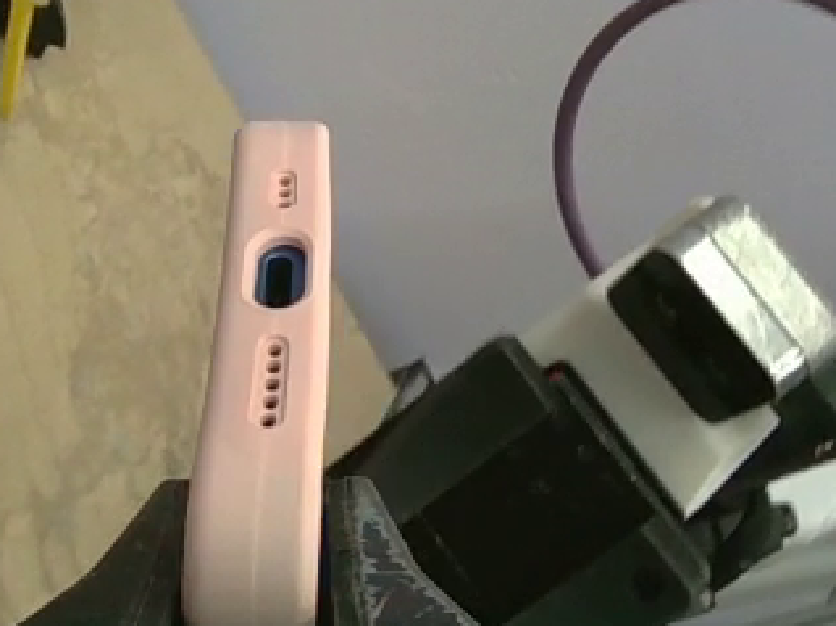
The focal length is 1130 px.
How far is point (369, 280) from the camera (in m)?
0.844
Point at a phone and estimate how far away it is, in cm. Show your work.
Pixel: (258, 456)
Opposite edges: (187, 522), (318, 526)
Size in pixels = sqrt((318 - 187)^2 + (526 - 522)^2) = 131 px
Real size: about 1.2 cm
Depth = focal length * real size / size in pixels = 1130 * 1.2 / 131 = 10.4 cm
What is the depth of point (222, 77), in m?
0.821
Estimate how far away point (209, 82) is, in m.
0.769
